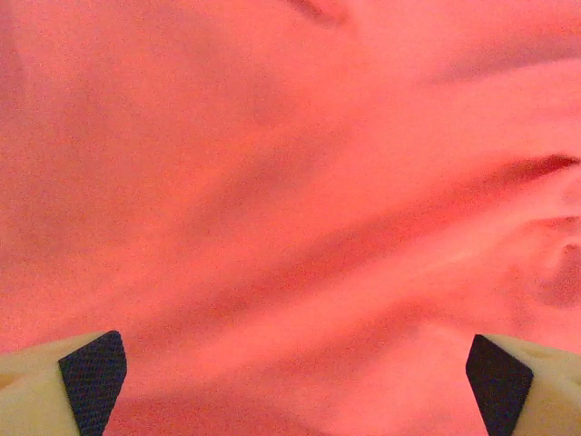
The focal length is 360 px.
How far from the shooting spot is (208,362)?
0.16m

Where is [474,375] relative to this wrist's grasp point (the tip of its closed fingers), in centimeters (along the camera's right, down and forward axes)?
(5.0, 1.4, 0.2)

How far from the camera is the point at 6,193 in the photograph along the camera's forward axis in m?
0.13

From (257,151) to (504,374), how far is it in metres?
0.14

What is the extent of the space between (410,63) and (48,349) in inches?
9.70

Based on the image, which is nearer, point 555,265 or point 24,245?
point 24,245

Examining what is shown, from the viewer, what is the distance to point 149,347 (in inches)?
5.84

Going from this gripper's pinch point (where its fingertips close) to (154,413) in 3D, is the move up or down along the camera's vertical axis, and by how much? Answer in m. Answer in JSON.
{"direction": "down", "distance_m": 0.052}

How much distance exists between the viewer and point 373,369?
20.1 cm

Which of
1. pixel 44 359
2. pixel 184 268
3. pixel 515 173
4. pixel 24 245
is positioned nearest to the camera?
pixel 44 359

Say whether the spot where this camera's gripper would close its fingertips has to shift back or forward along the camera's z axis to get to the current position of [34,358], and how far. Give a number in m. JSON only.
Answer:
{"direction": "back", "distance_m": 0.020}

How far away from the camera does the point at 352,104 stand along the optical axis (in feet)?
0.69

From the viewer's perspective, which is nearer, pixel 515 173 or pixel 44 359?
pixel 44 359

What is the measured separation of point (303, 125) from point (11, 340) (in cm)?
15.8

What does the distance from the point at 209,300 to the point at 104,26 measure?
0.416 ft

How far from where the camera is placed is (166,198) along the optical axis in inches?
6.18

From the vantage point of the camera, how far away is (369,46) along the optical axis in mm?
221

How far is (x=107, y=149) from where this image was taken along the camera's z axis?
5.81 inches

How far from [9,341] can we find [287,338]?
4.44 inches

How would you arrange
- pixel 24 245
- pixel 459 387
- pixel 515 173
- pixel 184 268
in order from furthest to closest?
pixel 515 173
pixel 459 387
pixel 184 268
pixel 24 245

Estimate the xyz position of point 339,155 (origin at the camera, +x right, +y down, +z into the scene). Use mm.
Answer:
(28, -35, 203)

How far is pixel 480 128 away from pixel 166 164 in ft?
0.73

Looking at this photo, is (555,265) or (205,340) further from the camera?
(555,265)

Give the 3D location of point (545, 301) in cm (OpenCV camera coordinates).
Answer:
(20.3, 6.6, 28.1)

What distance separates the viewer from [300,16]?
19.9 centimetres

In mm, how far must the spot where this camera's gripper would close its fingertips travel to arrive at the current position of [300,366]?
96

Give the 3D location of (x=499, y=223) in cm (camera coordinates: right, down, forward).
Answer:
(15.7, 0.5, 26.5)
